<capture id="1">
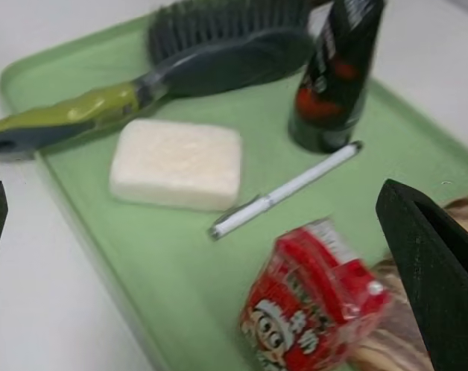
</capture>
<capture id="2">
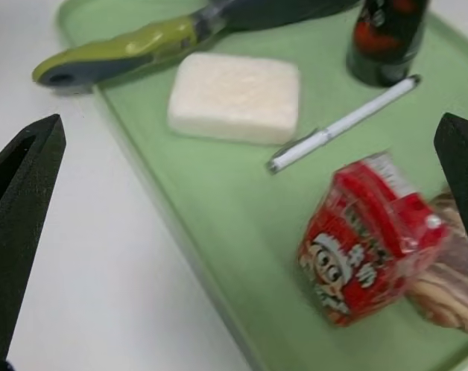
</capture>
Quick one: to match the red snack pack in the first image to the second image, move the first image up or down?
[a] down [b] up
b
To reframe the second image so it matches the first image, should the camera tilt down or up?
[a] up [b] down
a
